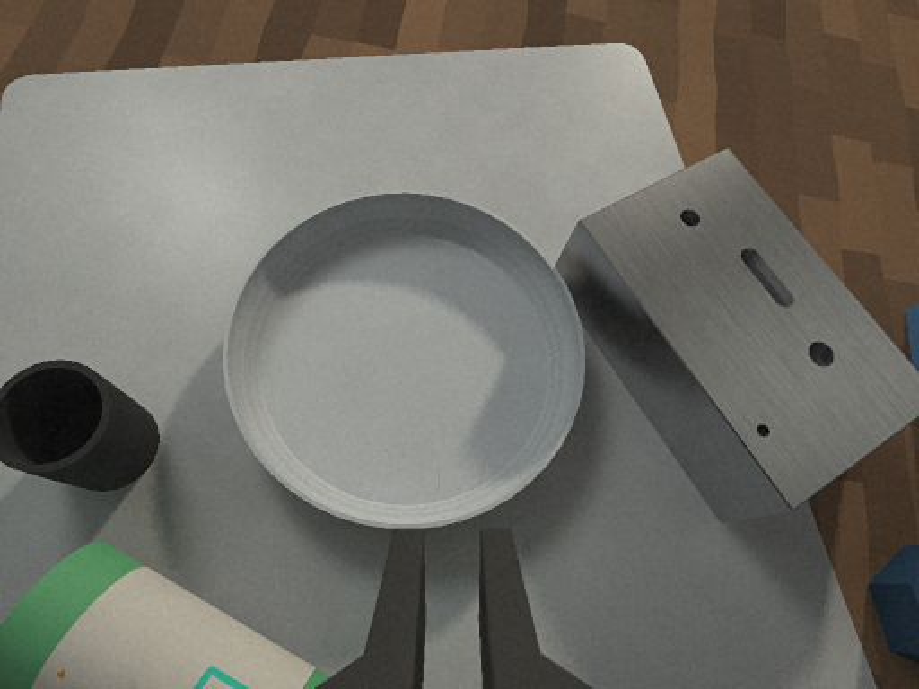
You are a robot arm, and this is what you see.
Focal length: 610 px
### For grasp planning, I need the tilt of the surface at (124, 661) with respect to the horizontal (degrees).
13°

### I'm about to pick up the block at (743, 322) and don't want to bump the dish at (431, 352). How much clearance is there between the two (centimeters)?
0.6 centimetres

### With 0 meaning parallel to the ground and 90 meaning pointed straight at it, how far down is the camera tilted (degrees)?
68°

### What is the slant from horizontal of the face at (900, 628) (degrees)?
90°

